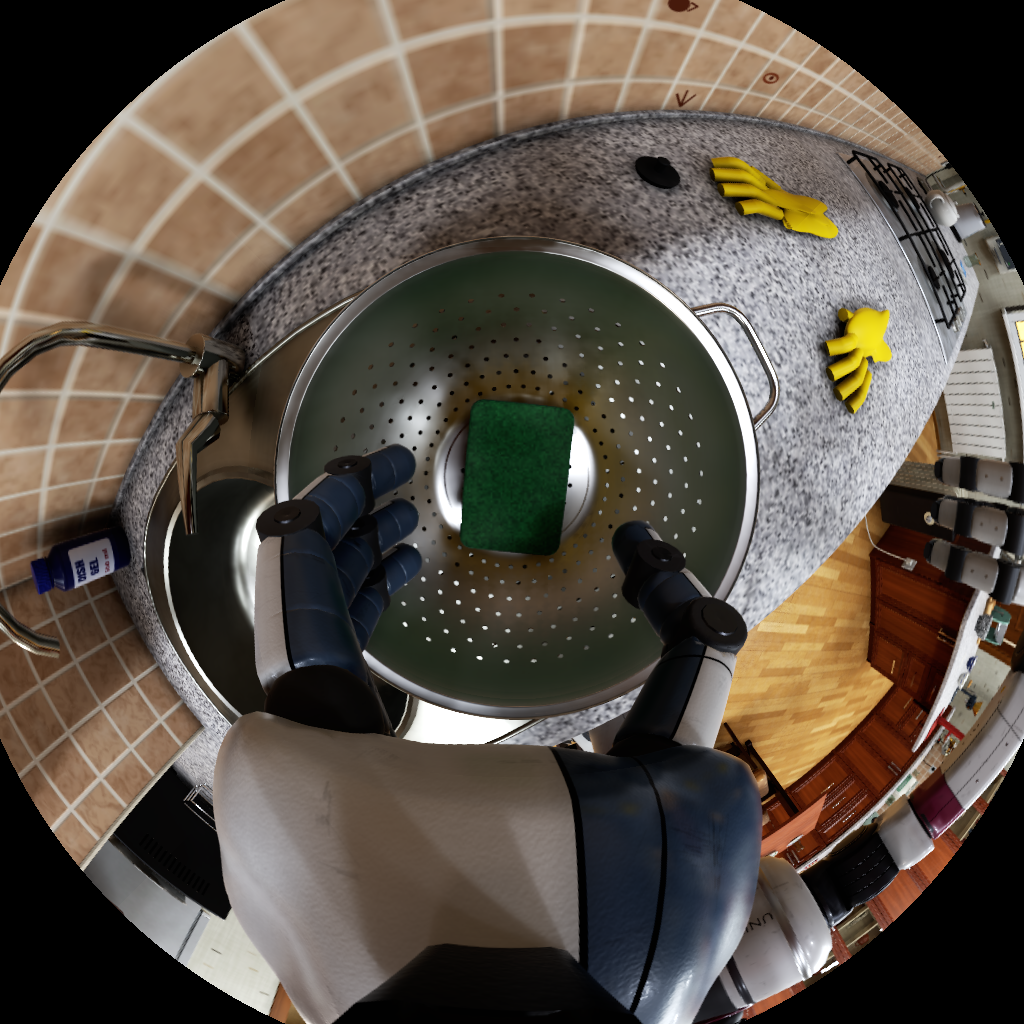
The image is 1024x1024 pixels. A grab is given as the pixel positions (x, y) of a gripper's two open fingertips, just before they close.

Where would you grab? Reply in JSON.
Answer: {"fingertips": [[847, 303], [869, 367]]}

